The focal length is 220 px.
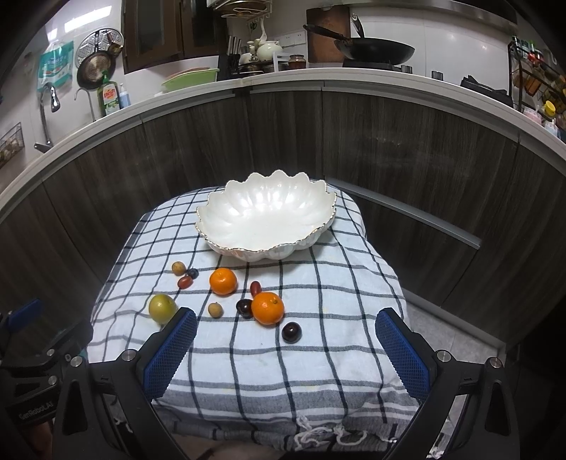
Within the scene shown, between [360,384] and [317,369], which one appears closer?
[360,384]

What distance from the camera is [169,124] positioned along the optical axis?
0.591 meters

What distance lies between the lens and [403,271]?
71.8cm

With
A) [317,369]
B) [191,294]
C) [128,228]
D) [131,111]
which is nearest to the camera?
[317,369]

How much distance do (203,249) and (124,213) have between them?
0.440m

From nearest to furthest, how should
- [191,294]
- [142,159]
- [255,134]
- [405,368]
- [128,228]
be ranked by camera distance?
[405,368]
[191,294]
[142,159]
[128,228]
[255,134]

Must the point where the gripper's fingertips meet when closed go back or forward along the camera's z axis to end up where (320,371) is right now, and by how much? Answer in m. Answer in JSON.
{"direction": "forward", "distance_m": 0.102}

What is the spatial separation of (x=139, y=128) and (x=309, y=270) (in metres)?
0.680

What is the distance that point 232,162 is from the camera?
0.880 meters

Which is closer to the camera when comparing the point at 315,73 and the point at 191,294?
the point at 191,294

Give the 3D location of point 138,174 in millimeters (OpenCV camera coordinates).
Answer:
(-500, -233, 586)

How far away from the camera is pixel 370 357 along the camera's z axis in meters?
0.226

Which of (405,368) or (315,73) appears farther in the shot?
(315,73)

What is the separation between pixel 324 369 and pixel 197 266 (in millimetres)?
291

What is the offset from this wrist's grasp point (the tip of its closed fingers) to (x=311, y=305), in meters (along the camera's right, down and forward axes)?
(0.036, 0.054, 0.182)

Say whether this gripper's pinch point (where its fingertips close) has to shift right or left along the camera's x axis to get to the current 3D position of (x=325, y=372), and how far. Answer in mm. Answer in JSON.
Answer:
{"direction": "right", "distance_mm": 46}

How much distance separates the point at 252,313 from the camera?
0.286m

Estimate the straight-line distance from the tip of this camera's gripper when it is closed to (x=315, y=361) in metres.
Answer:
0.163

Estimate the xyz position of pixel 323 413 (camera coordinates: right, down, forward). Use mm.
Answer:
(41, 186, 184)

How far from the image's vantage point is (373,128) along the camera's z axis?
52.0 cm

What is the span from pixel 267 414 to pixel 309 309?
160 mm

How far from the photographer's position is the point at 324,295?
12.65 inches

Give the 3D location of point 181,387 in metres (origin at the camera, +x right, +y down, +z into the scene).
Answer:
(-0.137, 0.189, 0.216)

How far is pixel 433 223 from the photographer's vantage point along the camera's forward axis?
54.3 centimetres

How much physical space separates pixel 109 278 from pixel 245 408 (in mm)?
397

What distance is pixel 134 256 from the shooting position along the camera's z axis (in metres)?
0.418

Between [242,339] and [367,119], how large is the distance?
0.612 meters
